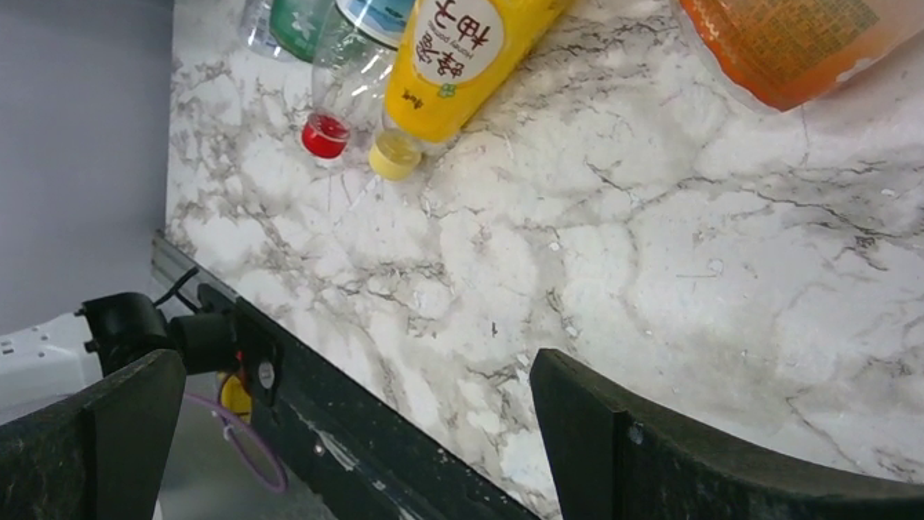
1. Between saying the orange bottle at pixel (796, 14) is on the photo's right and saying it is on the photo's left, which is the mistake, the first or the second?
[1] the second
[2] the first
1
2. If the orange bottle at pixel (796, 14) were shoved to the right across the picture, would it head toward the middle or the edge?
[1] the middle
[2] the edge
2
